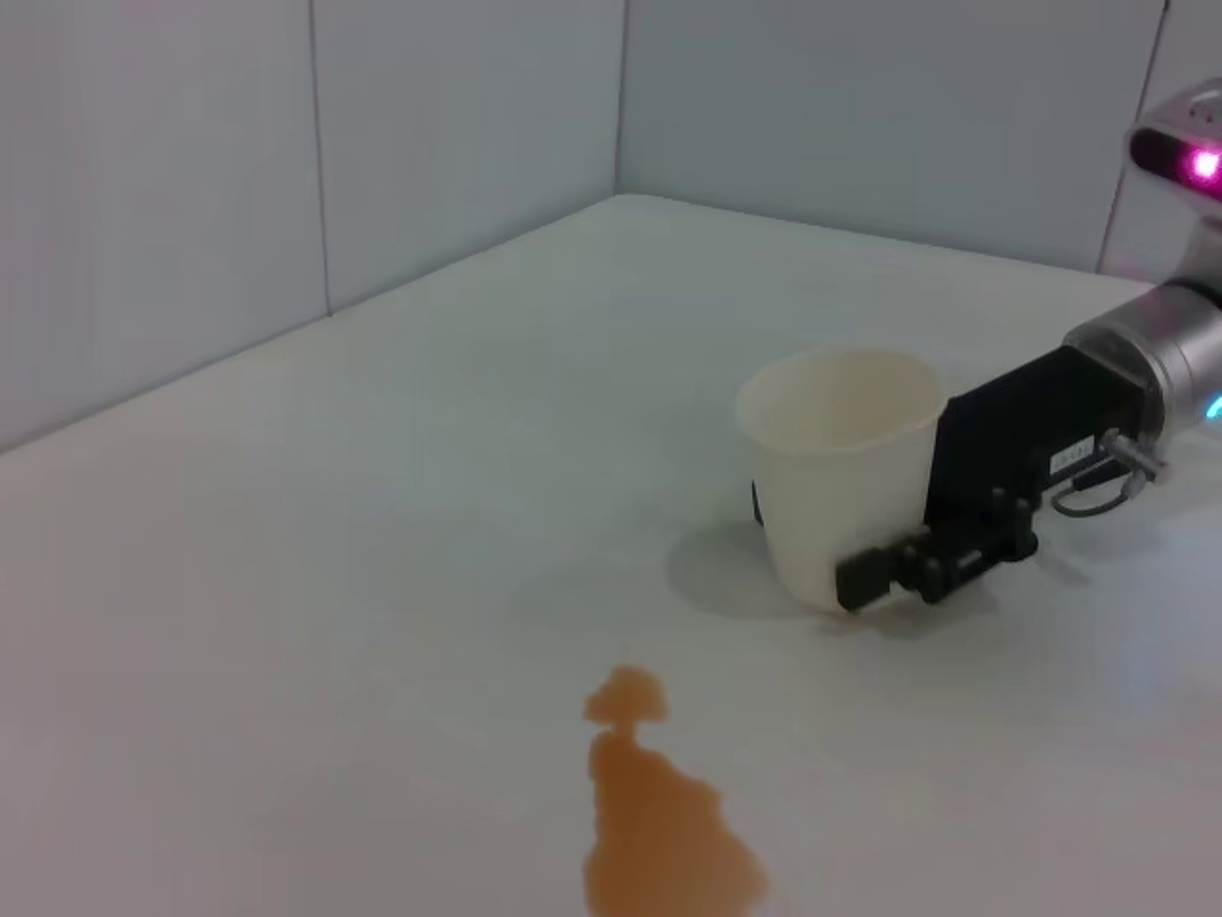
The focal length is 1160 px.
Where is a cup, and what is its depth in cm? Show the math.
Position in the image: (841, 469)
Endpoints: (755, 498), (930, 457)
Size in the image = √((930 - 755)² + (498 - 457)²) = 180 px
Physical size ≈ 6.4 cm
Distance from the camera = focal length · physical size / size in the image = 1160 · 6.4 / 180 = 41.2 cm
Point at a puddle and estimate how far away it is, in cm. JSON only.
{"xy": [659, 831], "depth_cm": 32.9}
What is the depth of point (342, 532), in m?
0.46
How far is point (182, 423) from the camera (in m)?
0.54
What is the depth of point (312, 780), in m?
0.34
